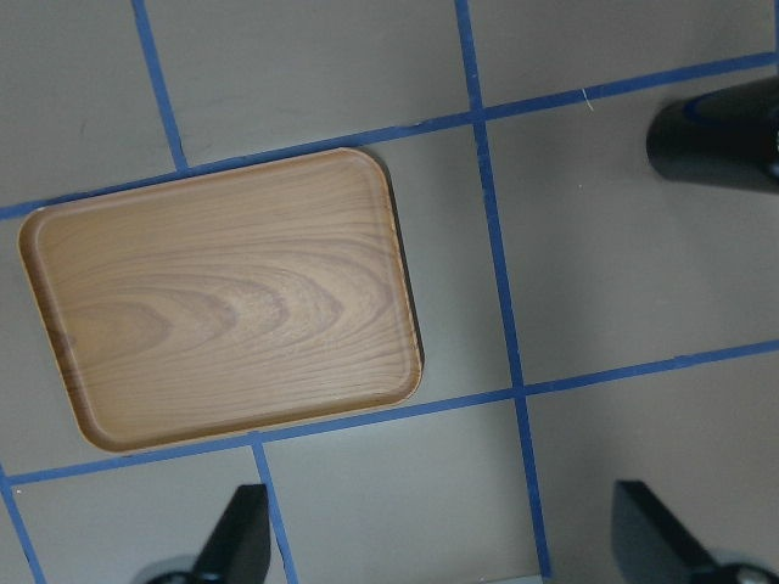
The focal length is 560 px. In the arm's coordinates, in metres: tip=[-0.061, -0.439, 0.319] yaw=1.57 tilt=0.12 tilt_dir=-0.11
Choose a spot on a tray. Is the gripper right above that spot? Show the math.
Tray: at (234, 301)
Going straight down, the gripper lands at: (412, 277)
Gap right in the picture ≈ -0.152 m
Gap up in the picture ≈ -0.019 m
Picture right, in the arm's axes = (cos(yaw), sin(yaw)) = (cos(1.57), sin(1.57)) = (0.001, 1.000)
Picture up, in the arm's axes = (-sin(yaw), cos(yaw)) = (-1.000, 0.001)
Move = gap right × picture right + gap up × picture up = -0.152 × (0.001, 1.000) + (-0.019) × (-1.000, 0.001) = (0.019, -0.152) m
Target = tip + move = (-0.061, -0.439) + (0.019, -0.152) = (-0.042, -0.591) m
Distance to move = √(0.019² + (-0.152)²) = 0.153 m
Lined up (within 0.02 m)? 0.153 ≥ 0.02, so no
